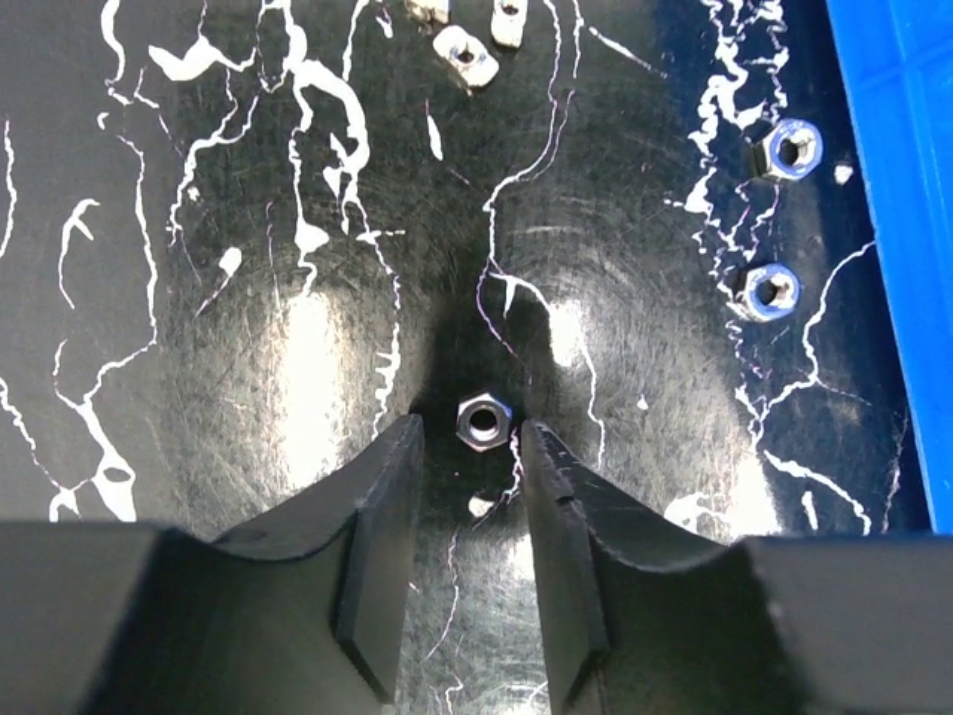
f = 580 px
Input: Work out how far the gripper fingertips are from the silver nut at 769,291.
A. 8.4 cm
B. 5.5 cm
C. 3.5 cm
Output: A.
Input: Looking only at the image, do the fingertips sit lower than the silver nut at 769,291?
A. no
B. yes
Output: B.
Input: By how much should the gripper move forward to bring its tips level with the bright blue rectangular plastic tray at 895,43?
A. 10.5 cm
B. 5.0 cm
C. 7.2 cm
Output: B.
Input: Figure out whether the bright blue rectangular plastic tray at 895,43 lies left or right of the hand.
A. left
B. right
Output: B.
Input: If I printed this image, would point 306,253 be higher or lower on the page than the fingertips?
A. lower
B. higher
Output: B.
